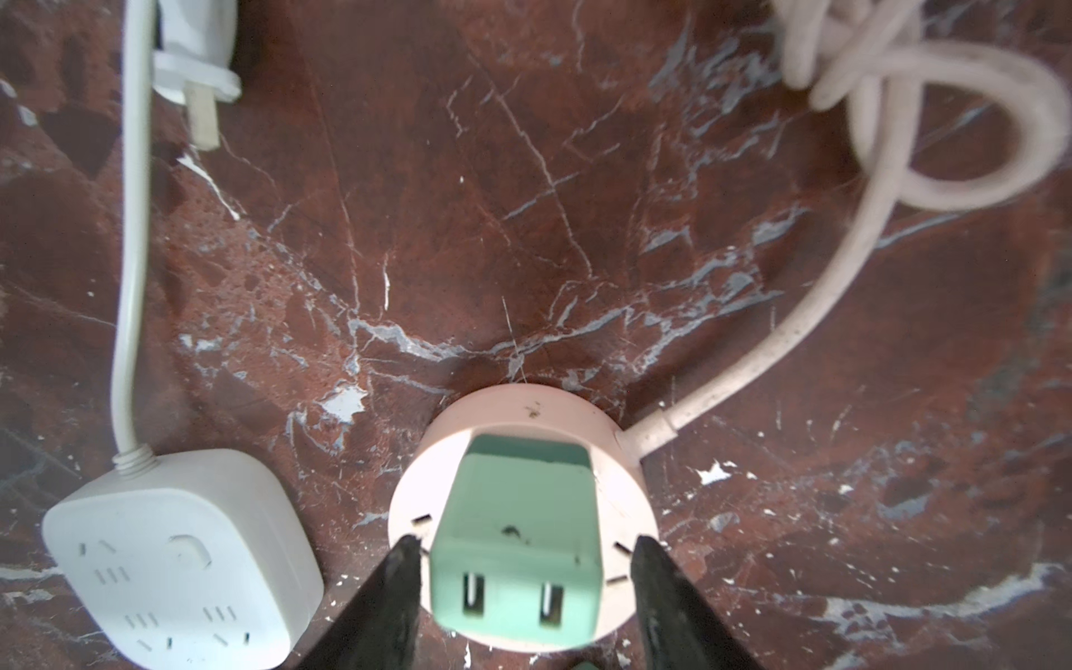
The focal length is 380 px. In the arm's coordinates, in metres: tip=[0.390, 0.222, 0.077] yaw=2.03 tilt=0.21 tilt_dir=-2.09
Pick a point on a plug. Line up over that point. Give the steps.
Plug: pixel (515, 561)
Spot straight below the gripper: (517, 553)
Error right in the picture ~ 0.000 m
Error up in the picture ~ 0.005 m, after correcting for the viewing angle (in raw pixels, the point is below the landing spot)
Picture right, in the arm's axes = (cos(yaw), sin(yaw)) = (cos(2.03), sin(2.03)) = (-0.443, 0.896)
Picture up, in the arm's axes = (-sin(yaw), cos(yaw)) = (-0.896, -0.443)
Move = error right * picture right + error up * picture up = 0.000 * (-0.443, 0.896) + 0.005 * (-0.896, -0.443) = (-0.004, -0.002) m
Goal = tip + move = (0.390, 0.222) + (-0.004, -0.002) = (0.386, 0.220) m
Distance to move = sqrt((-0.004)**2 + (-0.002)**2) = 0.004 m
Lined up before the move (within 0.02 m)? 0.004 < 0.02, so yes
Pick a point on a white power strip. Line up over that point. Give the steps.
White power strip: pixel (180, 550)
Spot straight below the gripper: (517, 553)
Error right in the picture ~ -0.143 m
Error up in the picture ~ -0.046 m
Picture right, in the arm's axes = (cos(yaw), sin(yaw)) = (cos(2.03), sin(2.03)) = (-0.443, 0.896)
Picture up, in the arm's axes = (-sin(yaw), cos(yaw)) = (-0.896, -0.443)
Move = error right * picture right + error up * picture up = -0.143 * (-0.443, 0.896) + (-0.046) * (-0.896, -0.443) = (0.105, -0.108) m
Goal = tip + move = (0.390, 0.222) + (0.105, -0.108) = (0.495, 0.114) m
Distance to move = sqrt(0.105**2 + (-0.108)**2) = 0.151 m
Lined up before the move (within 0.02 m)? 0.151 >= 0.02, so no
